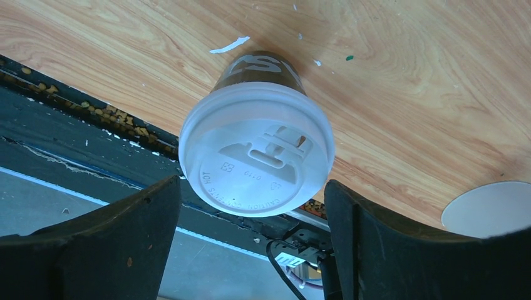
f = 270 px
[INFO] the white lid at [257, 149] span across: 8.4 centimetres.
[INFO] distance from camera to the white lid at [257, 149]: 13.7 centimetres.
